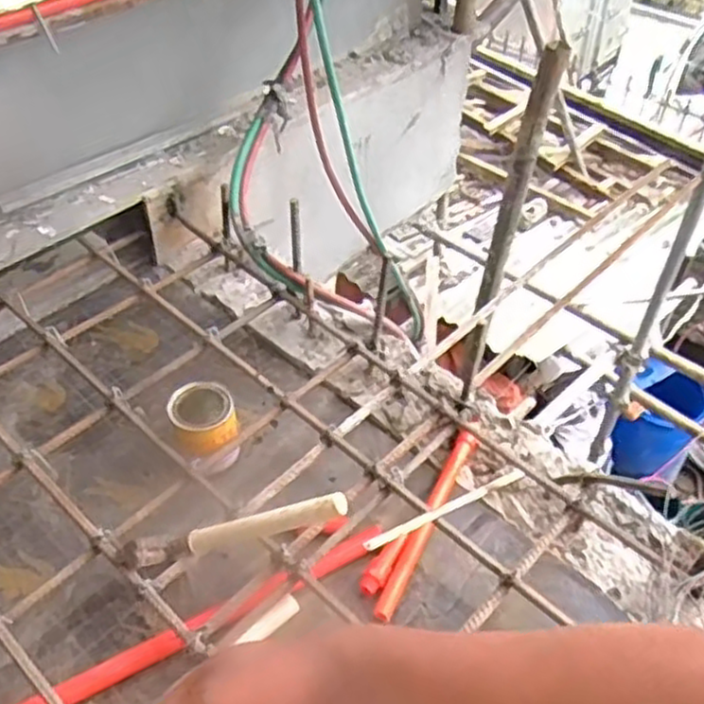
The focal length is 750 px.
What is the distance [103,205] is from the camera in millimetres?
1185

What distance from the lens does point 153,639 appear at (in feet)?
2.751

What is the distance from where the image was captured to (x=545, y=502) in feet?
3.307

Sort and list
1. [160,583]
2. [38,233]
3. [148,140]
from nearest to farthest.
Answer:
[160,583], [38,233], [148,140]

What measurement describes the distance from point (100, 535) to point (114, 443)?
22.6cm

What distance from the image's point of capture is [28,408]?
110.8 centimetres

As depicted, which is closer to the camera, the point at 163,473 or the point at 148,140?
the point at 163,473

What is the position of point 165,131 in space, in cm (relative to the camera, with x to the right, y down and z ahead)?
(-32.5, -38.4, 129.7)

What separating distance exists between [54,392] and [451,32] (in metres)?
1.157

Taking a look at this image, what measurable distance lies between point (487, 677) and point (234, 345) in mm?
880

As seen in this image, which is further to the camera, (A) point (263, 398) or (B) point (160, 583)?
(A) point (263, 398)

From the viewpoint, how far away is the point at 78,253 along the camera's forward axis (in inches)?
50.77

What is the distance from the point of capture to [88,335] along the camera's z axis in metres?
1.214

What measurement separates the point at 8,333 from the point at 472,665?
1.079 m

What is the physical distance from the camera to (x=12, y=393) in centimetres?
113.0

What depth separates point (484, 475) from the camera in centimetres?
103.8

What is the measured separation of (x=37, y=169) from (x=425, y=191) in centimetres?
99.1

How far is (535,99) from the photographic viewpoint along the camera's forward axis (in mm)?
1485

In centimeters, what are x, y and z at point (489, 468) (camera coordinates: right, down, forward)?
(19.2, 16.3, 104.2)

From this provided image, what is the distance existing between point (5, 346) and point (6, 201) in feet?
0.748

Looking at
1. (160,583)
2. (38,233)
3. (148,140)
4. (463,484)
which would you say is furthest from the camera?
(148,140)

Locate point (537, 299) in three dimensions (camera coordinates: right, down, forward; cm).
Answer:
(69.7, -19.7, 279.8)

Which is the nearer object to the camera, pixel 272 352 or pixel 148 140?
pixel 272 352
